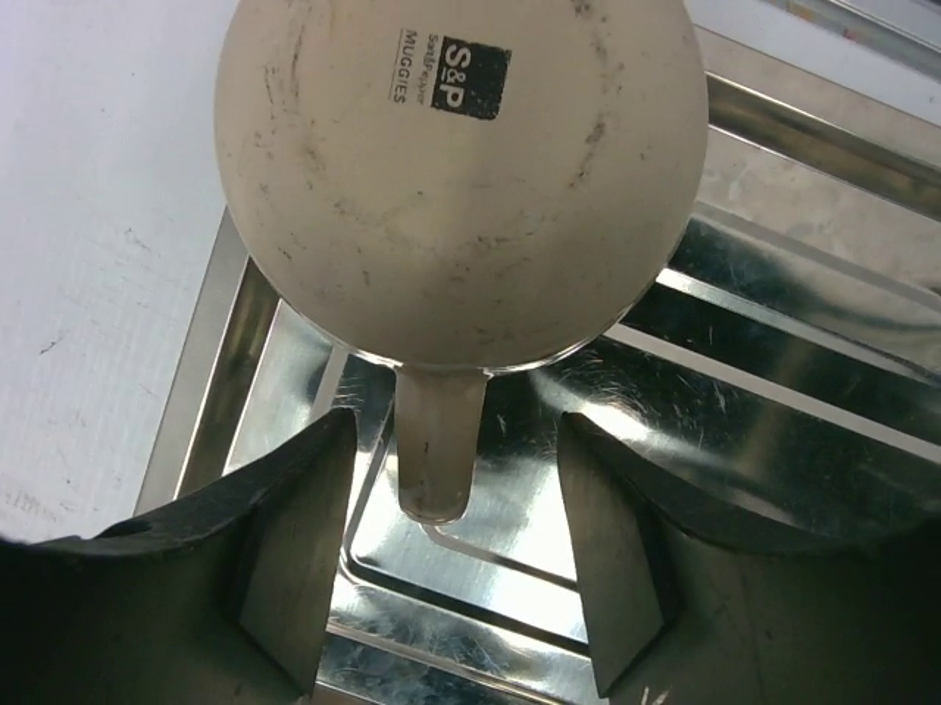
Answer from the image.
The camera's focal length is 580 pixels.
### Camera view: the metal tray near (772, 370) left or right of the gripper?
Should be right.

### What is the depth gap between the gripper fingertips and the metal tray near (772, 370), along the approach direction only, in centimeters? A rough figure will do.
I'd say 3 centimeters.

